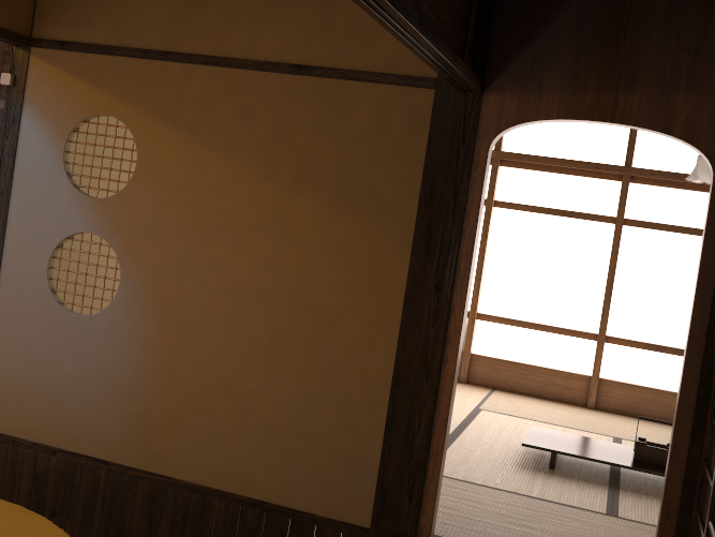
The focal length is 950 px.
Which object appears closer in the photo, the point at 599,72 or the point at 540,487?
the point at 599,72

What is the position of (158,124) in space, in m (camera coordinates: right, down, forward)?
(-0.98, -0.71, 4.61)

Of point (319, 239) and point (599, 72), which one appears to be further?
point (319, 239)

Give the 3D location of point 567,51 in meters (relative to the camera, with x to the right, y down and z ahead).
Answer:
(0.90, -0.93, 4.07)

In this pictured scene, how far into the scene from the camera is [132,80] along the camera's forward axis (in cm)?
464

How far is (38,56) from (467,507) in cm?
319

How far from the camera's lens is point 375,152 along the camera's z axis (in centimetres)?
431

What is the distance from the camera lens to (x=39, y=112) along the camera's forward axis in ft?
15.7

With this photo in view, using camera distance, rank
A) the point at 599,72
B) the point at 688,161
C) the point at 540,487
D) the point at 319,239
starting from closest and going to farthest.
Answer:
the point at 599,72, the point at 319,239, the point at 540,487, the point at 688,161

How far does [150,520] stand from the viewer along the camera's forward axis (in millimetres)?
4666

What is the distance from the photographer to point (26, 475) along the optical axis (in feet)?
15.9

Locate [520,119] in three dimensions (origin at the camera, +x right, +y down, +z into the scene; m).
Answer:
(0.71, -0.65, 4.13)

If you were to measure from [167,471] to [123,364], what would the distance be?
22.1 inches

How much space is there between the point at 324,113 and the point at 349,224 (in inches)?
20.9

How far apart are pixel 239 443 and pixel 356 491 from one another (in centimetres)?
60

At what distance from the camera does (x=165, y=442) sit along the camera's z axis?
4.64 metres

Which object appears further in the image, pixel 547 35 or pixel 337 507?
pixel 337 507

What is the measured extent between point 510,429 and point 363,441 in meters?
2.78

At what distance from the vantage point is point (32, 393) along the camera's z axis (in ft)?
15.9

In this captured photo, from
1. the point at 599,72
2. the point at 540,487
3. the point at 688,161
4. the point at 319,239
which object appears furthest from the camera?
the point at 688,161

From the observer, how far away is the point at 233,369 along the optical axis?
453 centimetres

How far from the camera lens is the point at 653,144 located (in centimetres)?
1211

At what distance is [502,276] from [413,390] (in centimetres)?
830
